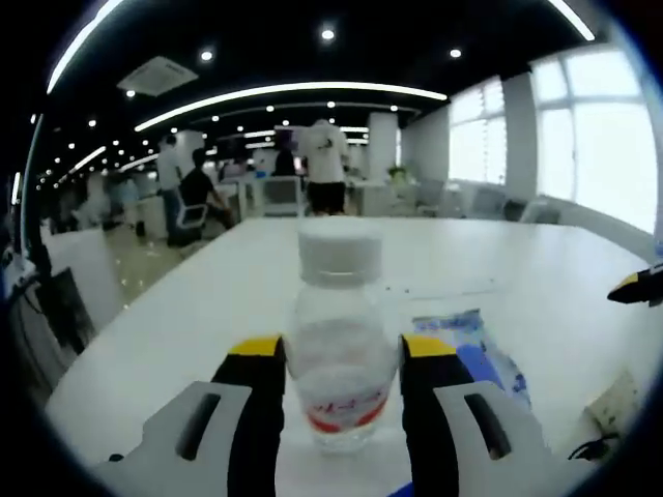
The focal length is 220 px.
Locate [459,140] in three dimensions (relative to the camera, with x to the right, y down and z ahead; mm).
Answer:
(2269, -1953, 3440)

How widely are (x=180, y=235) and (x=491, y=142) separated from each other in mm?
4623

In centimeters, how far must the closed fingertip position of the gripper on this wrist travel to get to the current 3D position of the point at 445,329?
18.1

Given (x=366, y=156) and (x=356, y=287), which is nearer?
(x=356, y=287)

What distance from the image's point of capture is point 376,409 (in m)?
0.091

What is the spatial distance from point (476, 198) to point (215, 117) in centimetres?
549.4

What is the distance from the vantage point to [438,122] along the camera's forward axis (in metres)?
4.062

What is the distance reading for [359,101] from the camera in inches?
172.45

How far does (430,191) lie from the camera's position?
8.892ft

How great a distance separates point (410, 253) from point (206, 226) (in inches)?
104.44

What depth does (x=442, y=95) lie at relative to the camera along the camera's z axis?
3188mm

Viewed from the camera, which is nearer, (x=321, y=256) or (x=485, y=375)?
(x=321, y=256)

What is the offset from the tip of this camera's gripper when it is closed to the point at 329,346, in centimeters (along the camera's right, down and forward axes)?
(-0.2, -1.0, -4.6)

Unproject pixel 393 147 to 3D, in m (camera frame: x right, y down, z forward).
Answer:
(1.302, -2.356, 5.008)

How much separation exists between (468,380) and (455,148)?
4.605 m

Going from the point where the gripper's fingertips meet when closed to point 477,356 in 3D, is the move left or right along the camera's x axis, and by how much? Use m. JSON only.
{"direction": "right", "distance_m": 0.156}

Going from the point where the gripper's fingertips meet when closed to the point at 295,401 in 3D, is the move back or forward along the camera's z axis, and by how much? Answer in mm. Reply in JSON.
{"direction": "forward", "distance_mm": 39}

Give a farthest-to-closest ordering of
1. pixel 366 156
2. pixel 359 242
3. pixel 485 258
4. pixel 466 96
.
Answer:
pixel 366 156, pixel 466 96, pixel 485 258, pixel 359 242

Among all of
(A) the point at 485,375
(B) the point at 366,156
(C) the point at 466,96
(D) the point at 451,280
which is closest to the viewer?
(A) the point at 485,375

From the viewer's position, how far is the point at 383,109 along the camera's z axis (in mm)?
4811

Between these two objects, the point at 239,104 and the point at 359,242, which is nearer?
the point at 359,242

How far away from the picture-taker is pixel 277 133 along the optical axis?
8.859 ft

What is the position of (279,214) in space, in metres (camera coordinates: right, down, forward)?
(-0.643, -0.289, 2.232)

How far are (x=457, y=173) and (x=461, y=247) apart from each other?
3870 mm

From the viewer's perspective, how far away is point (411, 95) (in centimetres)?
423.8

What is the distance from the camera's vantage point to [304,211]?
2.288 metres

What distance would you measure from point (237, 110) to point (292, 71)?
6.221 ft
